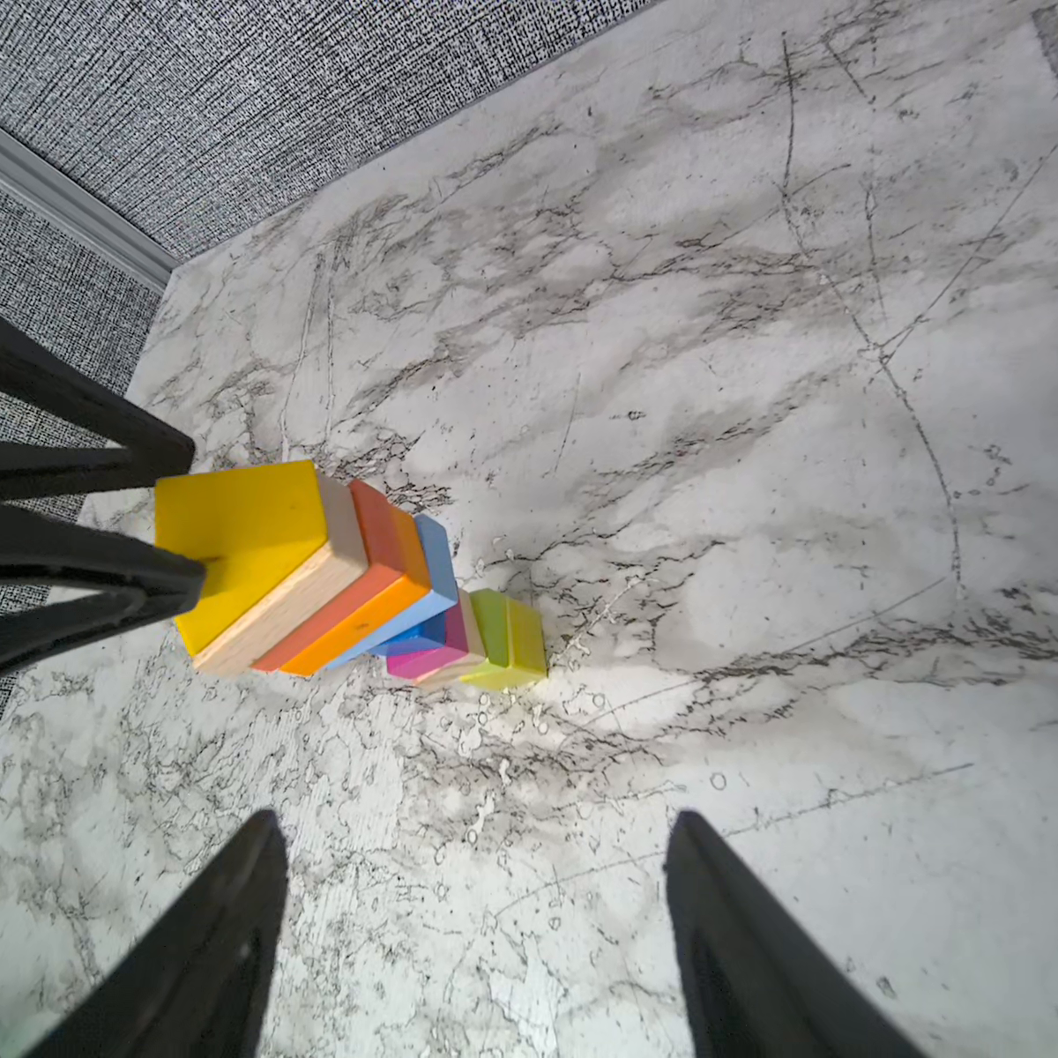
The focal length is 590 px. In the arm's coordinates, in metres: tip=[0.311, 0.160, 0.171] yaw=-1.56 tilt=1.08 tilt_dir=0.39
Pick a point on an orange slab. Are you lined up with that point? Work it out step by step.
Orange slab: at (391, 585)
Spot straight below the gripper: (725, 843)
Offset right in the picture ≈ -0.052 m
Offset up in the picture ≈ 0.065 m
Picture right, in the arm's axes = (cos(yaw), sin(yaw)) = (cos(-1.56), sin(-1.56)) = (0.011, -1.000)
Picture up, in the arm's axes = (-sin(yaw), cos(yaw)) = (1.000, 0.011)
Move = offset right · picture right + offset up · picture up = -0.052 · (0.011, -1.000) + 0.065 · (1.000, 0.011) = (0.064, 0.053) m
Target = tip + move = (0.311, 0.160) + (0.064, 0.053) = (0.375, 0.213) m
Length of the move = √(0.064² + 0.053²) = 0.083 m
Lined up (within 0.02 m)? 0.083 ≥ 0.02, so no
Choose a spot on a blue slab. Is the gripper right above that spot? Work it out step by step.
Blue slab: at (433, 538)
Spot straight below the gripper: (725, 843)
Offset right in the picture ≈ -0.054 m
Offset up in the picture ≈ 0.088 m
Picture right, in the arm's axes = (cos(yaw), sin(yaw)) = (cos(-1.56), sin(-1.56)) = (0.011, -1.000)
Picture up, in the arm's axes = (-sin(yaw), cos(yaw)) = (1.000, 0.011)
Move = offset right · picture right + offset up · picture up = -0.054 · (0.011, -1.000) + 0.088 · (1.000, 0.011) = (0.087, 0.055) m
Target = tip + move = (0.311, 0.160) + (0.087, 0.055) = (0.398, 0.215) m
Length of the move = √(0.087² + 0.055²) = 0.103 m
Lined up (within 0.02 m)? 0.103 ≥ 0.02, so no
